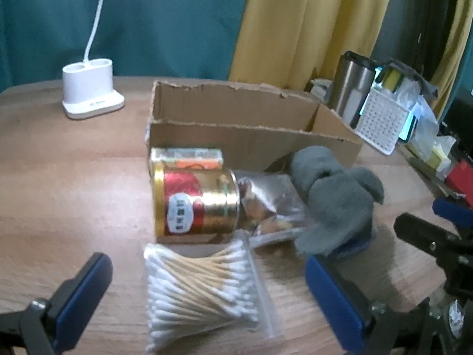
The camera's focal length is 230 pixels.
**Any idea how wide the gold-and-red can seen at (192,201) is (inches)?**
Roughly 2.4 in

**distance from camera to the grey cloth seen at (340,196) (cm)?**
Roughly 16.1 cm

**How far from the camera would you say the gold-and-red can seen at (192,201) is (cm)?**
Roughly 16.2 cm

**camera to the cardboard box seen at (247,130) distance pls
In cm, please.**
Roughly 21.4 cm

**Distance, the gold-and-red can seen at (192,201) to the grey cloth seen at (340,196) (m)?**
Roughly 0.114 m

